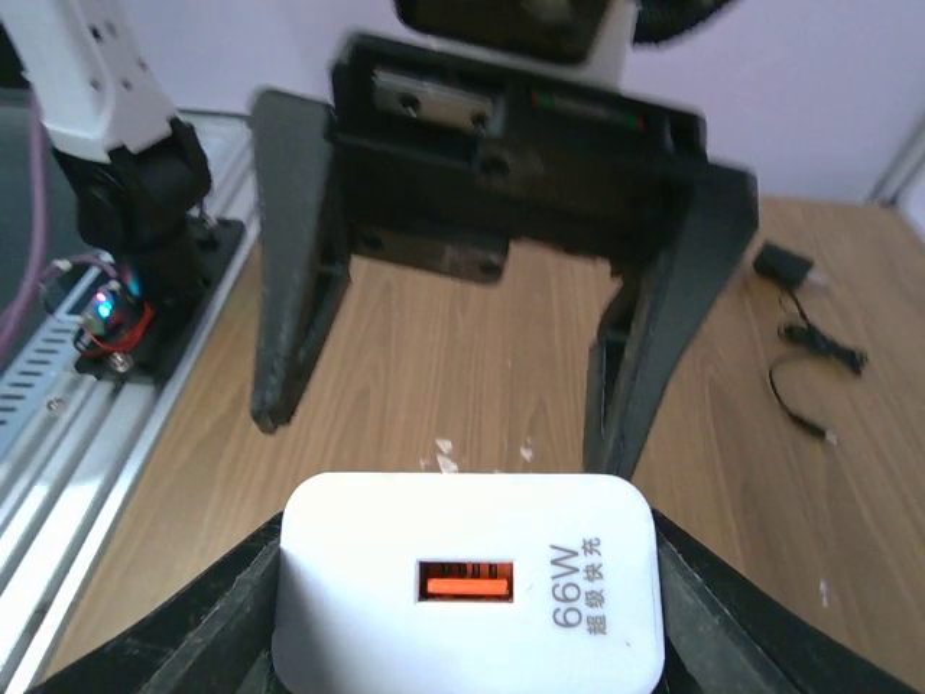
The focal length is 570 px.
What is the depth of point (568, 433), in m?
0.415
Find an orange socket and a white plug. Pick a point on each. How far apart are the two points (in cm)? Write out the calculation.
Orange socket: at (486, 581), depth ~ 7.5 cm
White plug: at (428, 584), depth ~ 7.5 cm
Offset in the image plane ~ 0.8 cm
Depth offset = 7.5 - 7.5 = 0.0 cm
Distance = sqrt(offset in the image plane**2 + depth offset**2) = sqrt(0.8**2 + 0.0**2) = 0.8 cm
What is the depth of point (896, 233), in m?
0.618
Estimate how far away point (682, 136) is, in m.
0.149
